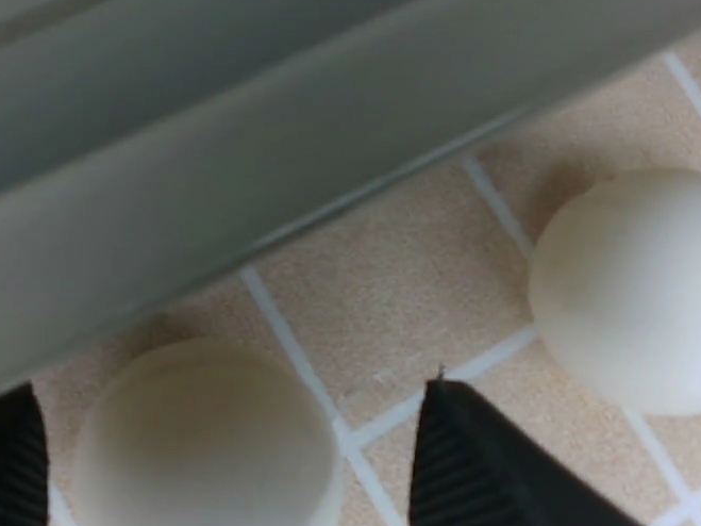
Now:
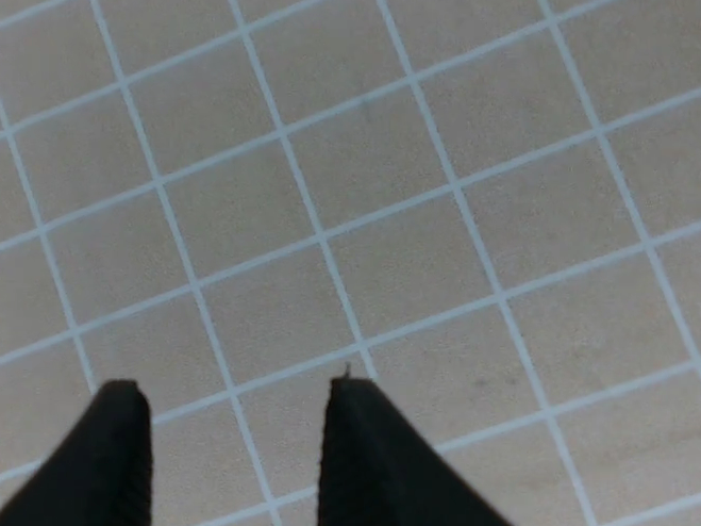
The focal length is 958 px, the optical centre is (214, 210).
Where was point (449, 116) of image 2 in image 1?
out of view
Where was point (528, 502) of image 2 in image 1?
out of view
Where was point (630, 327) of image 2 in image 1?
out of view
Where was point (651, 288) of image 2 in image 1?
out of view
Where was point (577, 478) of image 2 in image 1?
out of view
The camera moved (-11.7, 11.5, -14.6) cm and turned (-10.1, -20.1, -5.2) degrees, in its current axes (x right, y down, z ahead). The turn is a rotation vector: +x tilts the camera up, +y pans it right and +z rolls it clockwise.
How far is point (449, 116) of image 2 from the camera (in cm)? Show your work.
Same point in image 1: out of view, so can't triangulate
Depth ≈ 32.3 cm
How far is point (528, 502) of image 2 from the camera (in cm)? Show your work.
Same point in image 1: out of view, so can't triangulate
Depth ≈ 30.8 cm
